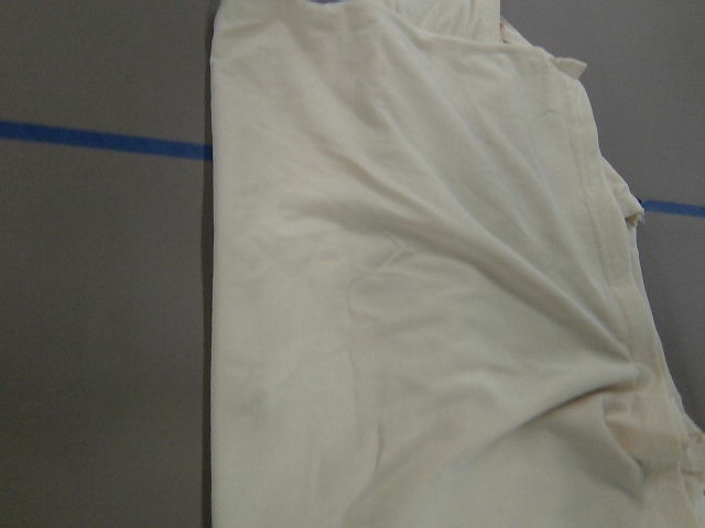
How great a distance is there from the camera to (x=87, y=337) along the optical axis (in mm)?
237

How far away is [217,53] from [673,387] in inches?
14.33

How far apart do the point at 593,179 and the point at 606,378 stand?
0.474ft

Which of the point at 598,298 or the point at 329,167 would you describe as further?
the point at 598,298

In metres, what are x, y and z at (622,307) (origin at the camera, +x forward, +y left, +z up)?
(0.349, -0.184, -0.028)

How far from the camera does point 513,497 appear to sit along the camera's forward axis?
27.8 cm

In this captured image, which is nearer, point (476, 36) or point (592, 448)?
point (592, 448)

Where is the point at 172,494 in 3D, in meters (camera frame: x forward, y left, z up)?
(0.230, 0.081, -0.102)

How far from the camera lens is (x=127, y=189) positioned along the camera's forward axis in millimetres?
264

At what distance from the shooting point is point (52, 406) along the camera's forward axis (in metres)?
0.22

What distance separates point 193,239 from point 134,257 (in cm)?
3.0

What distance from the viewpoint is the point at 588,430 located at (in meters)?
0.31

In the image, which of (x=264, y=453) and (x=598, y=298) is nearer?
(x=264, y=453)

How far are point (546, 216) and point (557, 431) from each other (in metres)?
0.14

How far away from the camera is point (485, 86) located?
367 millimetres

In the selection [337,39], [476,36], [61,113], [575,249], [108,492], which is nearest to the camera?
[108,492]

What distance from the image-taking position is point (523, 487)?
0.924ft

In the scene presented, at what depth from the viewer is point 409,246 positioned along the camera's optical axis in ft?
1.00

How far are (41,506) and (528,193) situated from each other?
326 millimetres

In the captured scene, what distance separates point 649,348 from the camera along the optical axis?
345 millimetres

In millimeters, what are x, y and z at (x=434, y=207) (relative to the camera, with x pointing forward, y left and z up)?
(320, -51, 37)

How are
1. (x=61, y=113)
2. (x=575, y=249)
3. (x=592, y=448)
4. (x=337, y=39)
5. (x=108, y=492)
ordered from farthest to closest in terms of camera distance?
(x=575, y=249), (x=337, y=39), (x=592, y=448), (x=61, y=113), (x=108, y=492)

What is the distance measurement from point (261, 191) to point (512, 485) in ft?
0.69
